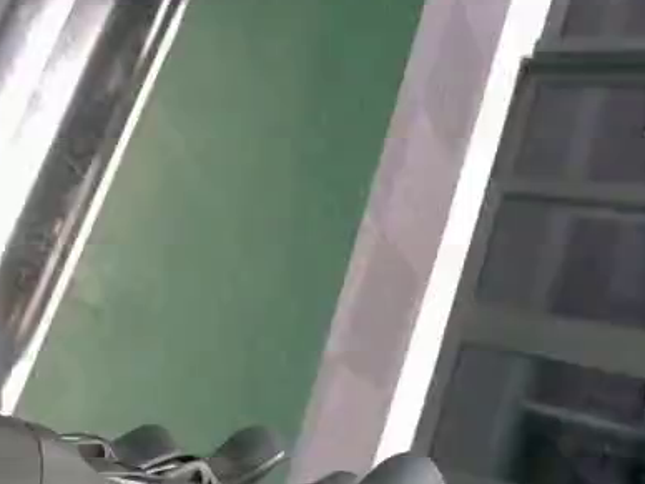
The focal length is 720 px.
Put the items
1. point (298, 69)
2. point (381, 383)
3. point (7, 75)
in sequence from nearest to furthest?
1. point (7, 75)
2. point (298, 69)
3. point (381, 383)

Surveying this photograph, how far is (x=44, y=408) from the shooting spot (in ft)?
1.318

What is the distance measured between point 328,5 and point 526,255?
241.5 cm

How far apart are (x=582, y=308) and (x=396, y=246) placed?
0.831 metres

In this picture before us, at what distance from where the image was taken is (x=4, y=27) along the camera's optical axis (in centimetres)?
26.9

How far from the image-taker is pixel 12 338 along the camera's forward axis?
0.899ft

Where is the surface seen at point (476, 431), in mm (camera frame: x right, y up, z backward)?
(569, -715, -2710)

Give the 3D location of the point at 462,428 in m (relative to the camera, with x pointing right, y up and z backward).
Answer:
(0.521, -0.705, -2.718)

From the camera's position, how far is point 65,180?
0.957 ft

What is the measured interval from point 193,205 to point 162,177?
39 millimetres

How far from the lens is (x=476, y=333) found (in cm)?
274.6

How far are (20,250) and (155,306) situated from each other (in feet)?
0.660

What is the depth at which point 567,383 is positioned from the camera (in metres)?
2.676

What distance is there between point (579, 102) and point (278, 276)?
264.3cm

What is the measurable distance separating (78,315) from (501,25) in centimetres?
283.3

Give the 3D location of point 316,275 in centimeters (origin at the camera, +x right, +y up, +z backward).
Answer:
(-0.7, -3.1, -66.0)

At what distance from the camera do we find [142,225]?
1.488 feet

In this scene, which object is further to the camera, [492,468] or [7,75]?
[492,468]

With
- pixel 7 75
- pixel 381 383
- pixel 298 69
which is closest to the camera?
pixel 7 75

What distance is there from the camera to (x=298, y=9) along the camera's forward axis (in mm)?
572

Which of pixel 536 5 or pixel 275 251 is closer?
pixel 275 251

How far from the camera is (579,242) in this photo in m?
2.849
